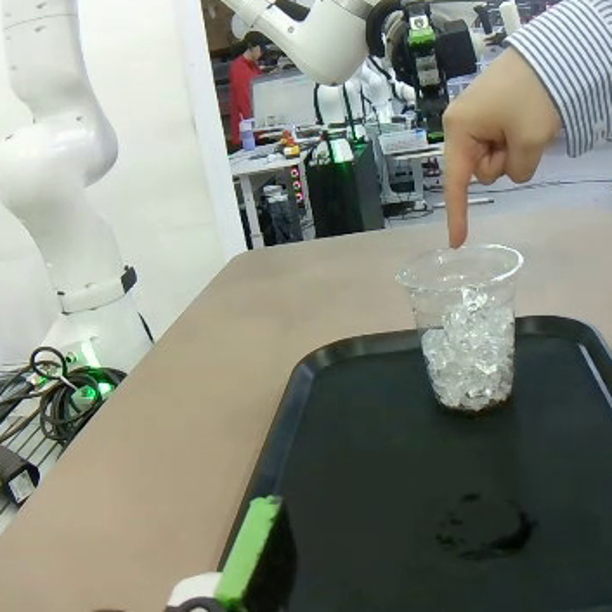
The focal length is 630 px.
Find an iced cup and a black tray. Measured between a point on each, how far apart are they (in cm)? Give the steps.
Iced cup: at (460, 290), depth ≈ 40.0 cm
Black tray: at (413, 498), depth ≈ 36.2 cm
Offset across the image ≈ 12.7 cm
Depth offset = 40.0 - 36.2 = 3.8 cm
Total distance = √(offset across the image² + depth offset²) = √(12.7² + 3.8²) = 13.3 cm
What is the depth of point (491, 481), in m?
0.37
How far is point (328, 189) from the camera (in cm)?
321.6
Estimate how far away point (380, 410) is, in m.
0.47
